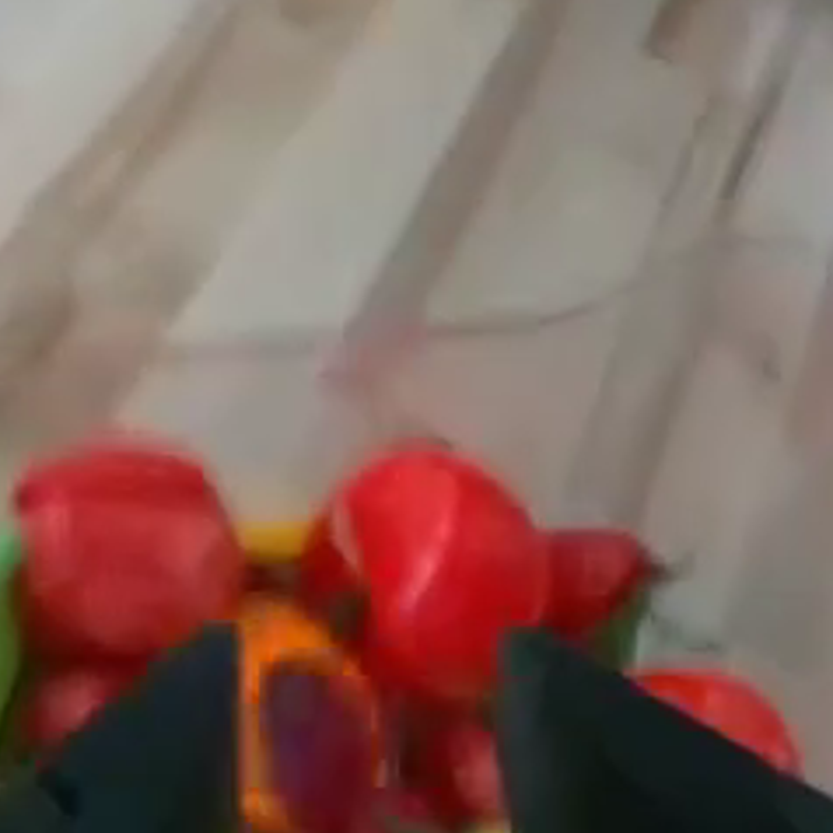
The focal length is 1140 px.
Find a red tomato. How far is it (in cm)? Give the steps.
Position in the image: (131, 568)
Edge pixels: (22, 558), (235, 542)
Span in the image = √((235 − 22)² + (558 − 542)²) = 214 px
Actual span ≈ 4.5 cm
Distance from the camera = focal length × actual span ÷ span in the image = 1140 × 4.5 ÷ 214 = 24.0 cm
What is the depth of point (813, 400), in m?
0.34
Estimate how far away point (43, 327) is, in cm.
32.6
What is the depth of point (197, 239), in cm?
34.7
